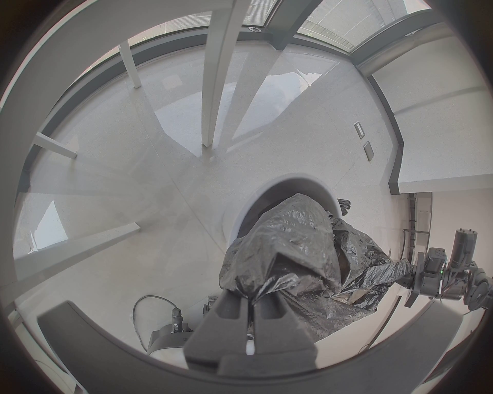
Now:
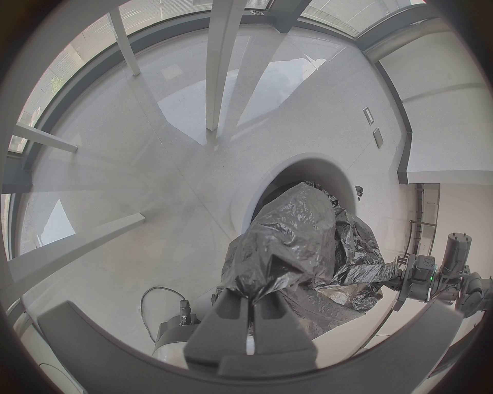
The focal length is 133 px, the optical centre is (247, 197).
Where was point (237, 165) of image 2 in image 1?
[230, 179]
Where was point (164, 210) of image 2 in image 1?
[158, 220]
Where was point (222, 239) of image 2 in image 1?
[214, 250]
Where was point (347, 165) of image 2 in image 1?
[338, 179]
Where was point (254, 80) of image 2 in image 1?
[249, 96]
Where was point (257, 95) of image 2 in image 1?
[252, 111]
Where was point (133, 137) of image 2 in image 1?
[131, 147]
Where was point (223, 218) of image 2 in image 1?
[216, 230]
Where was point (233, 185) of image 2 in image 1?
[226, 198]
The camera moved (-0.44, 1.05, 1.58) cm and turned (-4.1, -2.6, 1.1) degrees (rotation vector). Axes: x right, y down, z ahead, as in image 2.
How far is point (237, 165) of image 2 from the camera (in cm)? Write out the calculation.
Match in image 1: (230, 179)
Lens distortion: small
With the camera's turn undone = (230, 179) rotated by (4.1, 2.6, -1.1) degrees = (235, 170)
Disparity in y = 170 - 165 = 5 px, too small to triangulate
Depth: about 38.2 cm
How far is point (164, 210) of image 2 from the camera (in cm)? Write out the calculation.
Match in image 1: (158, 220)
Lens distortion: too large to triangulate
Depth: about 33.1 cm
